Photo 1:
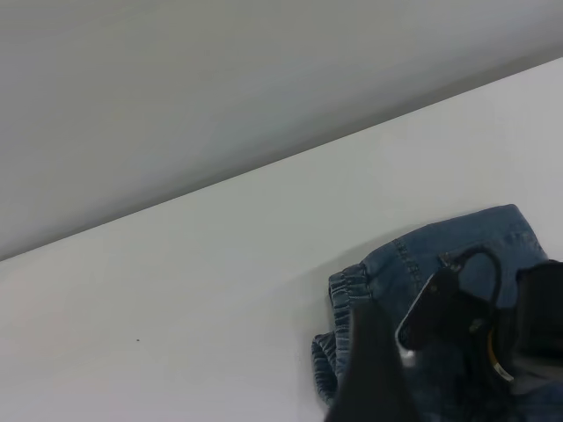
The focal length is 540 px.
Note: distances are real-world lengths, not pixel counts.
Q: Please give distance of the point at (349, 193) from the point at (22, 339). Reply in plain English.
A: 39.0 cm or so.
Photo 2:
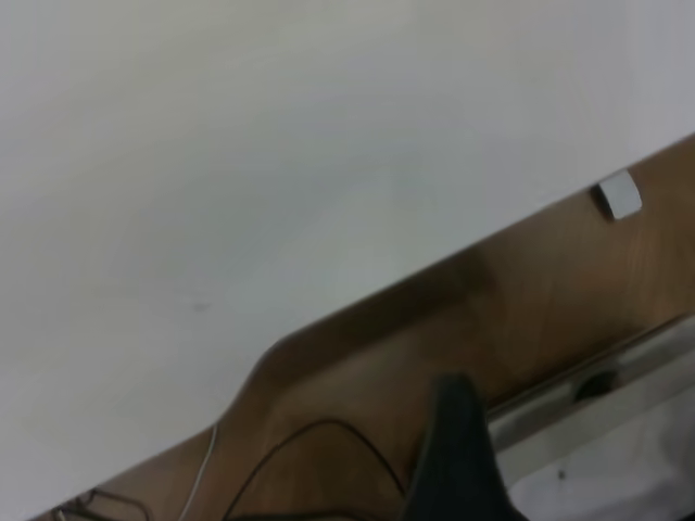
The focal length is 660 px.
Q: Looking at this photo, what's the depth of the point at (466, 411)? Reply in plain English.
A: 10.8 cm or so.
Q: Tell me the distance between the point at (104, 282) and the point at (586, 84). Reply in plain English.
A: Looks like 28.3 cm.
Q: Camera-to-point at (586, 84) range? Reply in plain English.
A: About 37.1 cm.
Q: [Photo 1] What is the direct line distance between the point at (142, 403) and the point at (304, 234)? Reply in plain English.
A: The distance is about 23.9 cm.
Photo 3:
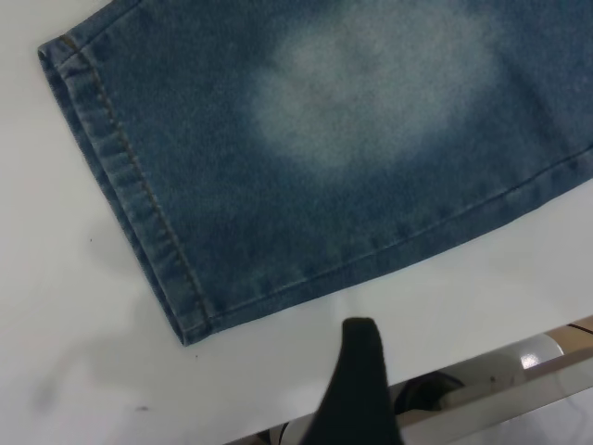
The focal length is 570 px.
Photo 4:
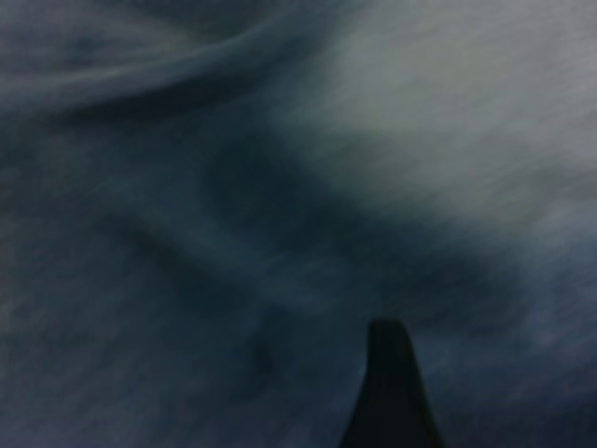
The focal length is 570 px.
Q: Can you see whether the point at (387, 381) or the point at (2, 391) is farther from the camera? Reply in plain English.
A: The more distant is the point at (2, 391).
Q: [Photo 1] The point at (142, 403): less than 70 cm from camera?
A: Yes.
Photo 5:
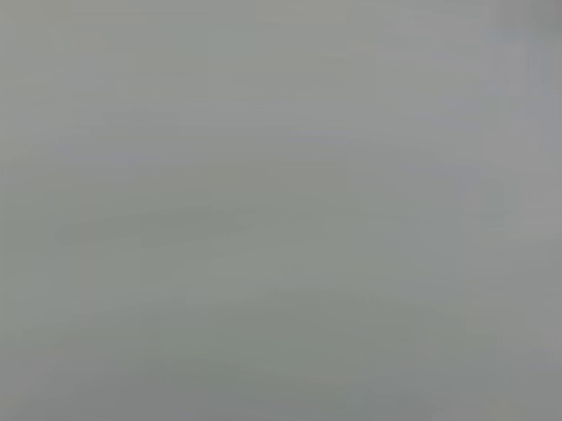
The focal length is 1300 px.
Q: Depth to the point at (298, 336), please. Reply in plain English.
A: About 41.4 cm.
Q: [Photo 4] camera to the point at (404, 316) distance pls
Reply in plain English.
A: Around 15.0 cm.
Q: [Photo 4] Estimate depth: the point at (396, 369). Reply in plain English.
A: Roughly 10.3 cm.
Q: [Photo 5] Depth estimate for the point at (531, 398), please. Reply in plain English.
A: The depth is 40.2 cm.
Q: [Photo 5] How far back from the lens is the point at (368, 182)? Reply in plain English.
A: Maybe 44.7 cm.
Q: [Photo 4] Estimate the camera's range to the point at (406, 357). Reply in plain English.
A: Somewhere near 10.7 cm.
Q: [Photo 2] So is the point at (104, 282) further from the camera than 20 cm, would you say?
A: Yes.
